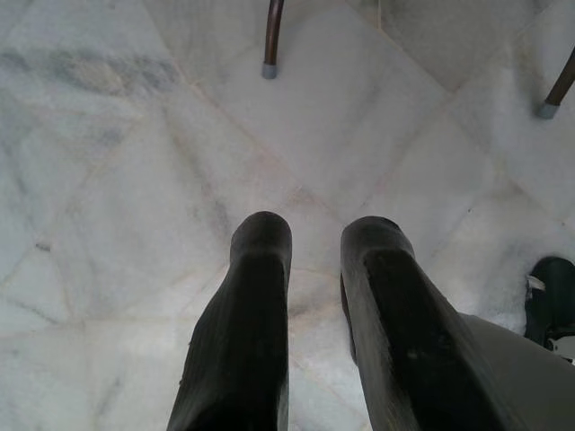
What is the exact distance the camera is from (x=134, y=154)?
2.149ft

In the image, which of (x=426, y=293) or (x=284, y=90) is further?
(x=284, y=90)

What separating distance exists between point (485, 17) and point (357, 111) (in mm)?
255

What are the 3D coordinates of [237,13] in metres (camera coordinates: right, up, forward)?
(-0.090, 0.348, 0.627)

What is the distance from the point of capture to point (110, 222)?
2.176 ft

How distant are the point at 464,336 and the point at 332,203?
1.831 ft

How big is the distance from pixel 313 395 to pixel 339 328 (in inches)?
4.95

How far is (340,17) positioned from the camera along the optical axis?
61.0 centimetres

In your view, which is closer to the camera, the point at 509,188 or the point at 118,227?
the point at 509,188

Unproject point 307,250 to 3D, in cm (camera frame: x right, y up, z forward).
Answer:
(3.0, -6.1, 62.1)

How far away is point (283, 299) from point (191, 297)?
0.616 m

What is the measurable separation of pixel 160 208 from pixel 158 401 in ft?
1.151

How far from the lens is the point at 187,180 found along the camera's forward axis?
2.111 ft

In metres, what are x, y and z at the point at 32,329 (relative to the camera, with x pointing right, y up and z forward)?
(-0.486, -0.218, 0.686)

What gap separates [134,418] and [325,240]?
481mm

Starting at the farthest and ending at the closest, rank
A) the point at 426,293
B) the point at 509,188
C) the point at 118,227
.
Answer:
the point at 118,227
the point at 509,188
the point at 426,293

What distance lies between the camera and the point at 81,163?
0.669 meters

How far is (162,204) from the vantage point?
65.0cm

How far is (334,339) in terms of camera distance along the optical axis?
2.023 ft

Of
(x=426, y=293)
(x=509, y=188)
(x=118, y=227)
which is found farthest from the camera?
(x=118, y=227)

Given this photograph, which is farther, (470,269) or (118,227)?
(118,227)

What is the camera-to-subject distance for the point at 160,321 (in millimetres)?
655

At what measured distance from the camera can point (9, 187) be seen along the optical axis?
27.10 inches
